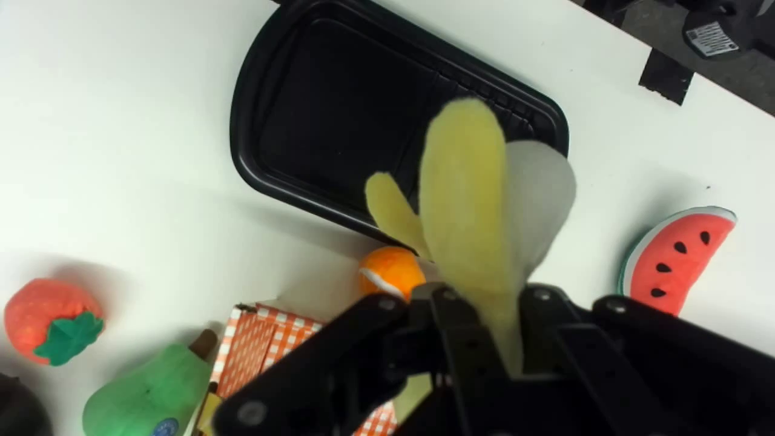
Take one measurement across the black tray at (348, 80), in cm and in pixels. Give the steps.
Physical span ≈ 15.2 cm
Opposite edges: (342, 224), (441, 40)
Span in the image = √((441 − 342)² + (224 − 40)²) = 209 px
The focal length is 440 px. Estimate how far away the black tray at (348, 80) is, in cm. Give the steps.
Distance = focal length × physical span / span in the image = 440 × 15.2 / 209 = 32.0 cm
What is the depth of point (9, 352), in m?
0.32
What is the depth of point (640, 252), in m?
0.39
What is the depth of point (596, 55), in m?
0.38
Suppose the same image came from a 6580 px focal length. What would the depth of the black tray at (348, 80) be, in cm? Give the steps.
Distance = focal length × physical span / span in the image = 6580 × 15.2 / 209 = 478.5 cm
